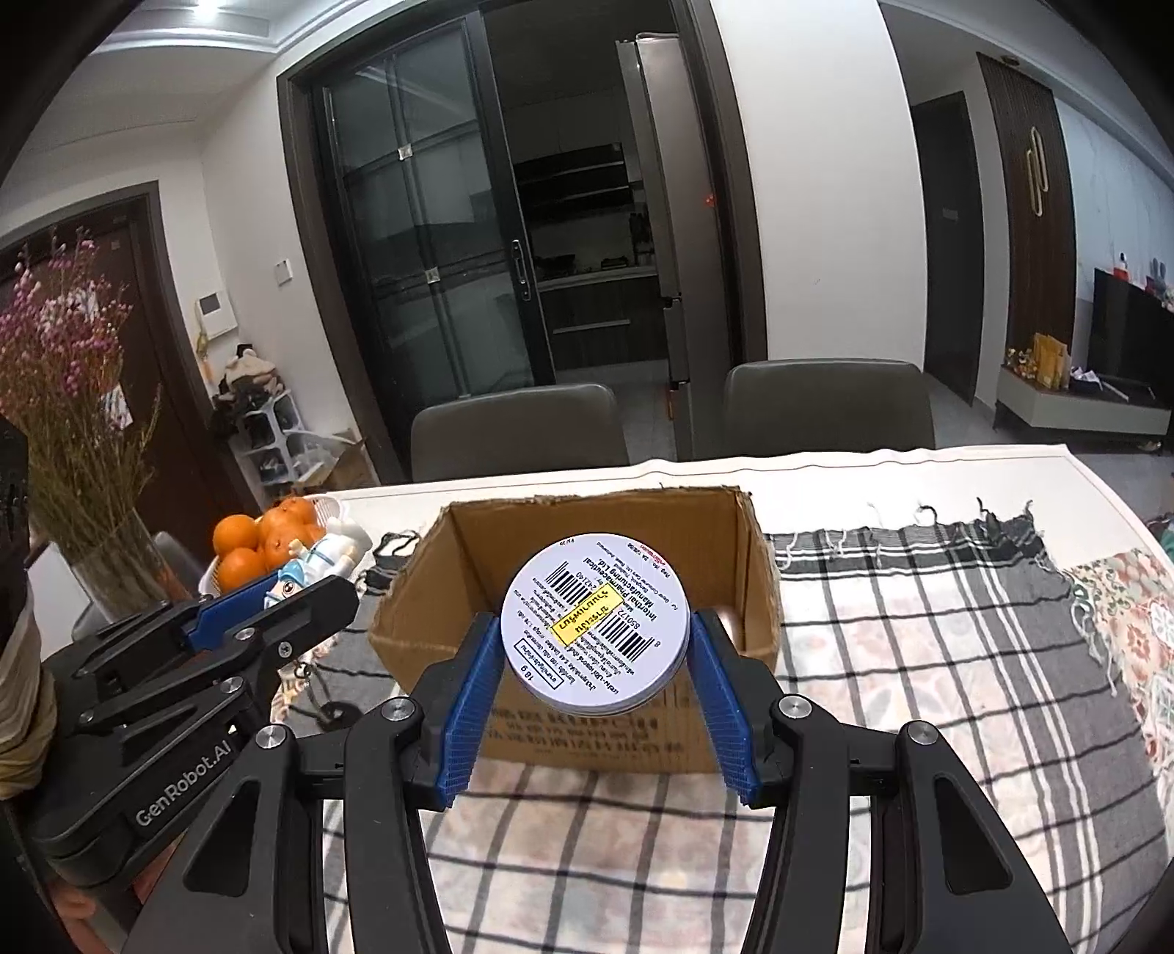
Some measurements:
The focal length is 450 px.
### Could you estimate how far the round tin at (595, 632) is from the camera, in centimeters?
10.8

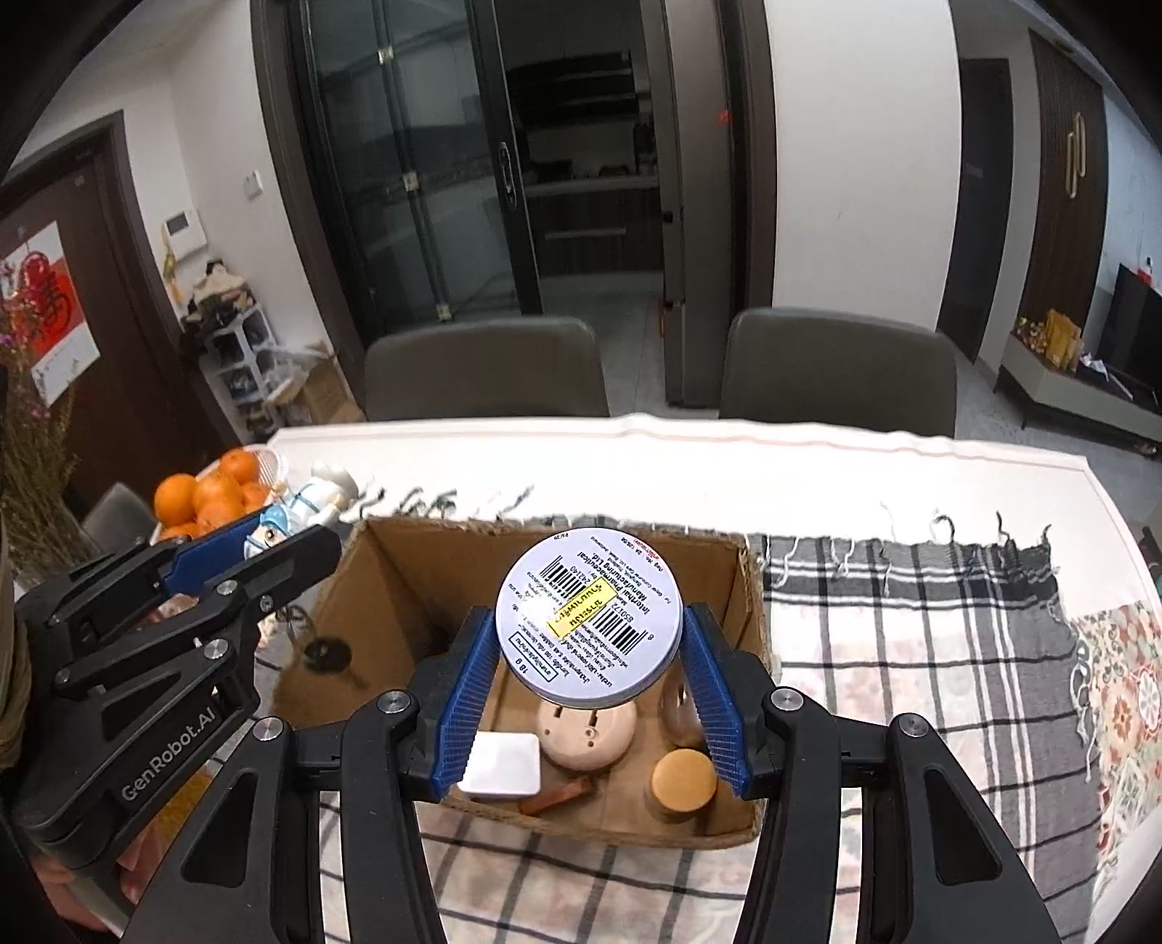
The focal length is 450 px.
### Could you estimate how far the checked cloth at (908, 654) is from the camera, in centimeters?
29.1

